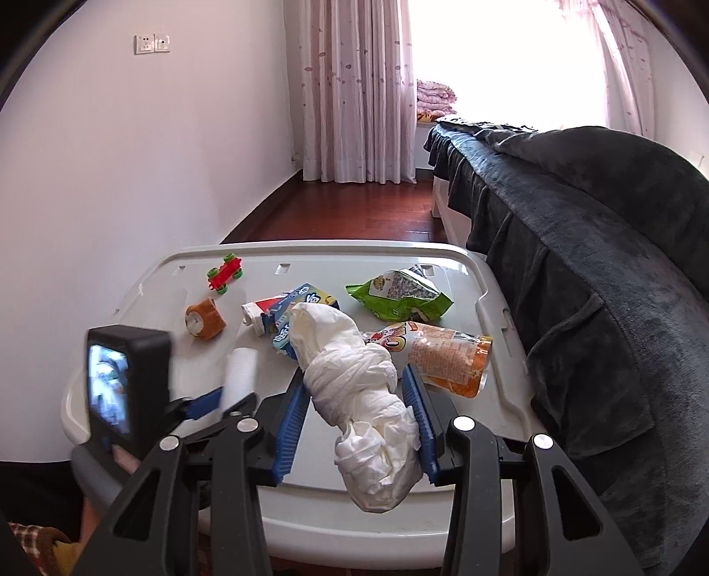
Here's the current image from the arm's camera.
> Point 576,325 — depth?
A. 116 millimeters
B. 186 millimeters
C. 72 millimeters
D. 45 millimeters
B.
> What's the camera's distance to point 414,421?
A. 19 millimeters
B. 32 millimeters
C. 86 millimeters
D. 52 millimeters
C.
> For the log: distance between point 428,270 and point 576,325?
A. 116 millimeters
B. 55 millimeters
C. 243 millimeters
D. 510 millimeters
C.
> What's the z-distance of point 487,404 from the camera?
A. 238 millimeters
B. 162 millimeters
A.
> Distance between point 311,88 and point 414,421 please
A. 3465 millimeters
B. 2012 millimeters
C. 5969 millimeters
B.
> I want to know how far point 449,237 is from the camera.
A. 391 millimeters
B. 618 millimeters
C. 975 millimeters
C.
